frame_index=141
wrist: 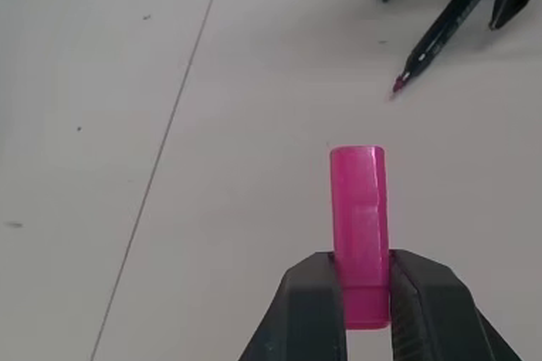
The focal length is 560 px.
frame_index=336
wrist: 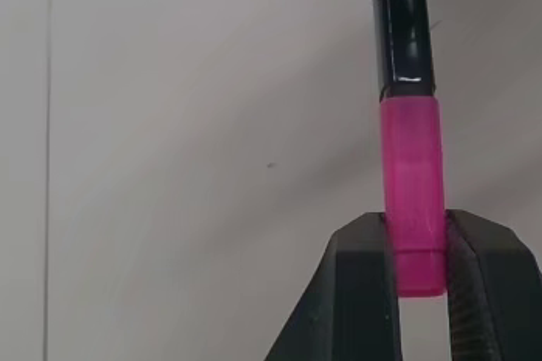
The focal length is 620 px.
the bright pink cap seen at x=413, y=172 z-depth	0.10 meters.
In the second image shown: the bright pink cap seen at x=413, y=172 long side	0.03 meters.
